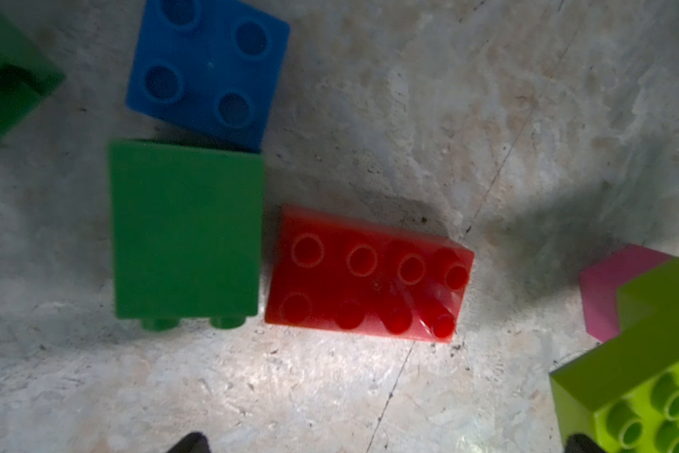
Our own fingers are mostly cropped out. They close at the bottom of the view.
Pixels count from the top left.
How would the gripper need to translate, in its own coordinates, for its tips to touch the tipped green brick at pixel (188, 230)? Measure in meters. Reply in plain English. 0.046 m left, 0.050 m up and 0.016 m forward from the fingertips.
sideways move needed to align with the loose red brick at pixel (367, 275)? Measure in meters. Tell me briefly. 0.006 m left.
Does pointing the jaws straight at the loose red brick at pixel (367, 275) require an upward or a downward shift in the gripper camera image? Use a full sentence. It has to go up to point at the loose red brick at pixel (367, 275).
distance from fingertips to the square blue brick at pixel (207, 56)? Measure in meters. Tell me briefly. The square blue brick at pixel (207, 56) is 0.101 m away.
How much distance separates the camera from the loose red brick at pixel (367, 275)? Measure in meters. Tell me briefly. It's 0.113 m away.
